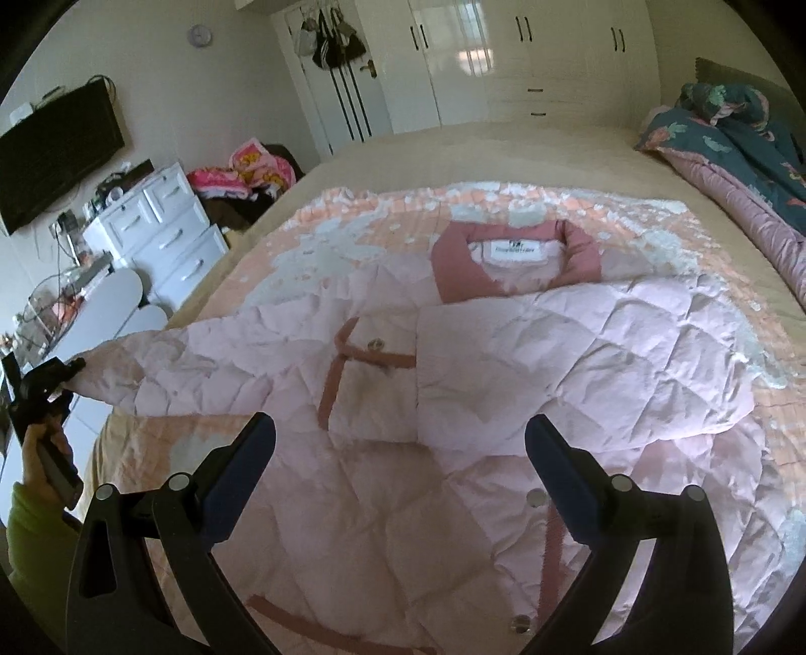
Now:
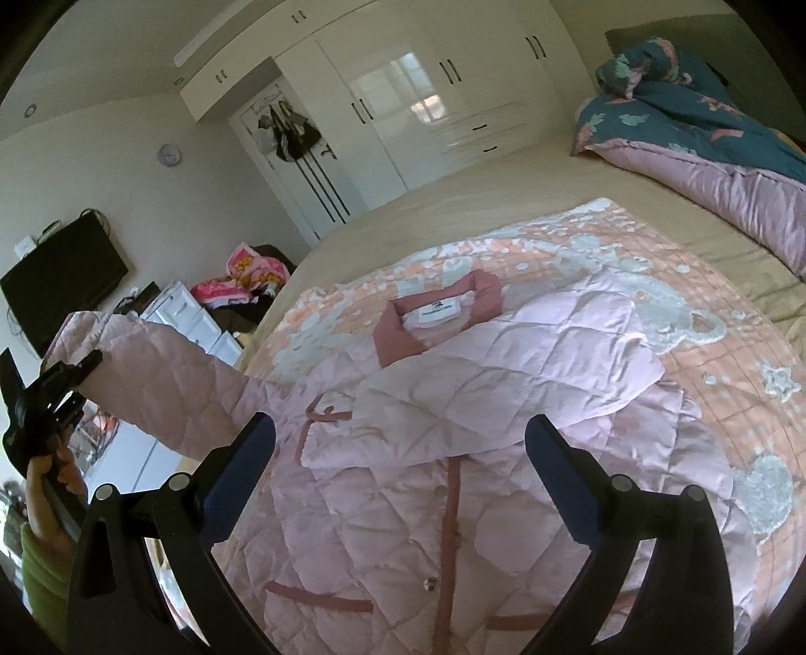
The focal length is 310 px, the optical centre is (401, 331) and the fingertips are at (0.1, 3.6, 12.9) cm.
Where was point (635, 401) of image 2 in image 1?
[736, 426]
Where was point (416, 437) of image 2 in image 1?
[525, 417]
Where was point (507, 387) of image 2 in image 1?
[634, 374]
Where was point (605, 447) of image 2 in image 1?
[709, 469]
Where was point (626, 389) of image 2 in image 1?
[735, 411]
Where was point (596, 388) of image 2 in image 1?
[715, 403]
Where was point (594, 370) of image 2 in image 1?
[715, 382]
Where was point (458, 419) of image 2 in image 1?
[578, 403]
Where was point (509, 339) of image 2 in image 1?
[629, 315]
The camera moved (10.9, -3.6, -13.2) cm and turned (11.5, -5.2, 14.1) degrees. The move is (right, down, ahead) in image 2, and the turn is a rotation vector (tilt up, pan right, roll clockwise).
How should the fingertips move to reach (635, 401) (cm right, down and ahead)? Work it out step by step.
Same point in image 1: (736, 426)
Lens distortion: too large to triangulate
Depth: about 23.0 cm
Right of the camera: about 22.7 cm
Down from the camera: about 6.7 cm
From the fingertips = (right, down, depth) - fingertips = (22.7, 6.7, 23.0) - (0.1, 3.6, 12.9) = (22.6, 3.1, 10.1) cm
Is that point where the fingertips would close? no
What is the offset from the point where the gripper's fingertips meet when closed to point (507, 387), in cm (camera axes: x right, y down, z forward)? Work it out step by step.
Same point in image 1: (634, 374)
Lens distortion: too large to triangulate
Depth: about 31.1 cm
Right of the camera: about 11.2 cm
Down from the camera: about 5.9 cm
From the fingertips = (right, down, depth) - fingertips = (11.2, 5.9, 31.1) - (0.1, 3.6, 12.9) = (11.1, 2.3, 18.2) cm
Is that point where the fingertips would close? no
